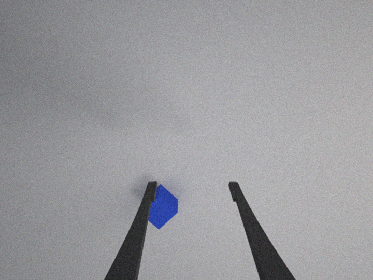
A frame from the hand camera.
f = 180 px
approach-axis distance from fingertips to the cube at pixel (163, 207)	2.1 cm
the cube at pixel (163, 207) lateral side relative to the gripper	left
